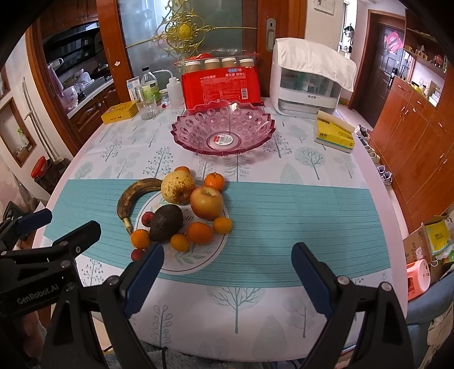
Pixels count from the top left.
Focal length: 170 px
Input: The browned banana never gets reached by a sideways scan starting at the image centre if the scan goes which way, right or left?
A) left B) right
Output: B
Input: If the gripper is at the image centre, which way, left or right, must it move in the image to reach the browned banana?
A) left B) right
Output: A
